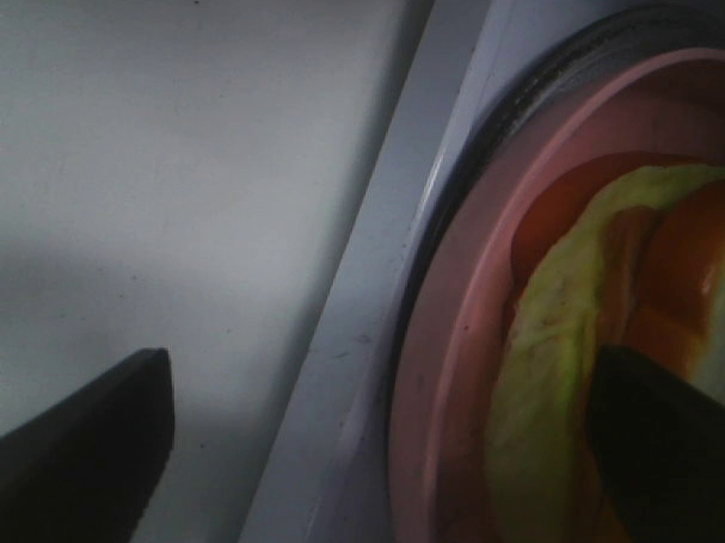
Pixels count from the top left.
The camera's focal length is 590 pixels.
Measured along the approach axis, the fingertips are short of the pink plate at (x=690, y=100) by 12.2 cm.
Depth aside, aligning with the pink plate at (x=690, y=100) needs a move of 11.6 cm right and 4.0 cm up.
